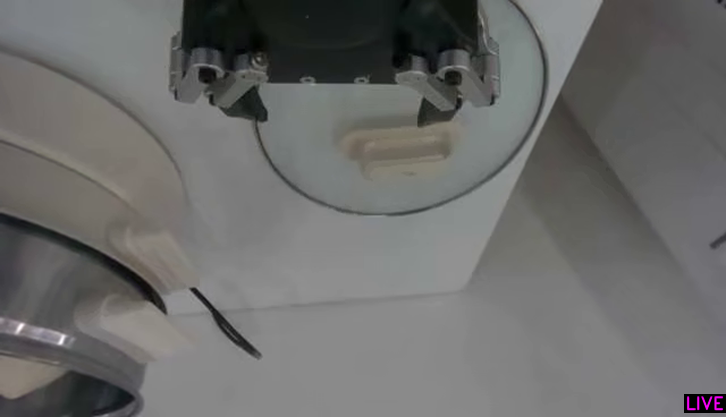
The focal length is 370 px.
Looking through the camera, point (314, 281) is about 23.8 in away.
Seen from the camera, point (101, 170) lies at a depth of 11.6 in.
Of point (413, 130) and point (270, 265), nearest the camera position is point (413, 130).
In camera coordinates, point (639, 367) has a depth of 22.8 in.
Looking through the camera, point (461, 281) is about 25.2 in away.
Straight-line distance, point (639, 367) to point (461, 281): 11.8 in.
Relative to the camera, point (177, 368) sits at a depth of 23.6 in.
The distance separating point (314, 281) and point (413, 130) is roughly 13.7 in.
